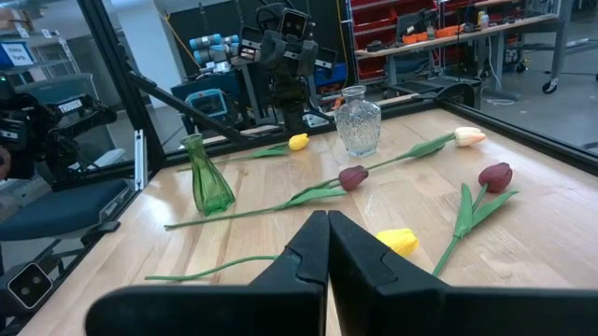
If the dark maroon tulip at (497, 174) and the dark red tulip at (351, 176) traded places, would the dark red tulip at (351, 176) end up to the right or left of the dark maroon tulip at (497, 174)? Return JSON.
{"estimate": "right"}
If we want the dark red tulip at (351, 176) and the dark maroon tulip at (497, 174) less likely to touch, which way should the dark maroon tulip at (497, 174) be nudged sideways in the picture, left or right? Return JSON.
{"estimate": "right"}
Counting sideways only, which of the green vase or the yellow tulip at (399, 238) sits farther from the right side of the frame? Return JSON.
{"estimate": "the green vase"}
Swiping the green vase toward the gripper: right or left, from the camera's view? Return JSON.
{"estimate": "right"}
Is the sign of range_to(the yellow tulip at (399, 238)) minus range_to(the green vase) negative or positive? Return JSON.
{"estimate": "negative"}
